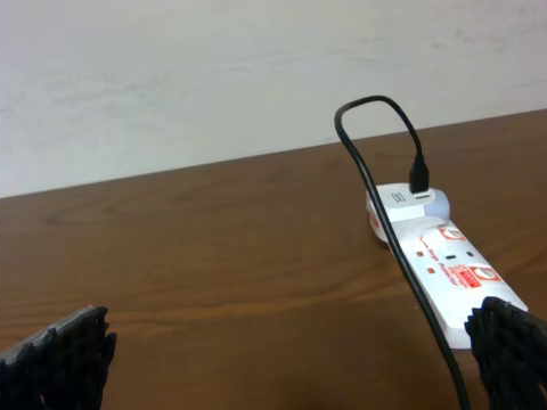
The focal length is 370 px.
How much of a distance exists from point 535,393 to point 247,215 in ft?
1.342

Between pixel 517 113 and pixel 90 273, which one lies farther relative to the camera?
pixel 517 113

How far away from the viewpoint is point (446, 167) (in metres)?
0.490

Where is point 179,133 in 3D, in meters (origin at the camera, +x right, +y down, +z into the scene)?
(-0.152, -0.115, 0.600)

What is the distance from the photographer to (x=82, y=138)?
593 mm

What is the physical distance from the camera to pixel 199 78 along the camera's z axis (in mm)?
559

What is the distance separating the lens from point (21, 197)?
2.065ft

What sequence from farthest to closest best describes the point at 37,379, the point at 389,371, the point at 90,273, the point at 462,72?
the point at 462,72
the point at 90,273
the point at 389,371
the point at 37,379

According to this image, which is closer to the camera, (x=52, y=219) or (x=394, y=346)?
(x=394, y=346)

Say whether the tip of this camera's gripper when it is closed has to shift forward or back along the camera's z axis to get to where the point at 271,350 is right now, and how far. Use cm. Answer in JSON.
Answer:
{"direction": "forward", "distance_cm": 19.4}

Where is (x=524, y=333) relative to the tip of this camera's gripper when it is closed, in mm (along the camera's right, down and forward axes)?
(49, -8, -21)

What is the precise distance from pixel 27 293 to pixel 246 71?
15.95 inches

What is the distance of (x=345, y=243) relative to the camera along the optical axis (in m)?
0.386

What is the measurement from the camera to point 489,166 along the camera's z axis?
0.475 metres

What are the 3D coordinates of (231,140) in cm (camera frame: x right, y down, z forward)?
(-6.8, -10.6, 61.1)

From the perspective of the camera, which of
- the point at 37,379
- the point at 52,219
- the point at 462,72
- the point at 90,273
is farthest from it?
the point at 462,72

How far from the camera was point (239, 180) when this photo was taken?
55.5cm

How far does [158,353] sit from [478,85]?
604 mm

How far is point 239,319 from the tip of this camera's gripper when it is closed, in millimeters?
237

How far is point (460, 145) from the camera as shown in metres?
0.539

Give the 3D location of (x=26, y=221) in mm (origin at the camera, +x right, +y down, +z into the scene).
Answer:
(-363, 24, 547)

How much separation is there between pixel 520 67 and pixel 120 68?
24.54 inches

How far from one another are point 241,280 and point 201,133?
31.7cm

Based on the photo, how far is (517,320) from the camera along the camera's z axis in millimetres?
78

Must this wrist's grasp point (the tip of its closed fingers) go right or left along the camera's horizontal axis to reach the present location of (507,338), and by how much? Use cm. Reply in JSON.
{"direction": "right", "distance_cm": 4.9}

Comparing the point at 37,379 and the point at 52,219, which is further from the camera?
the point at 52,219

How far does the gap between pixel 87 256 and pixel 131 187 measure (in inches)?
6.79
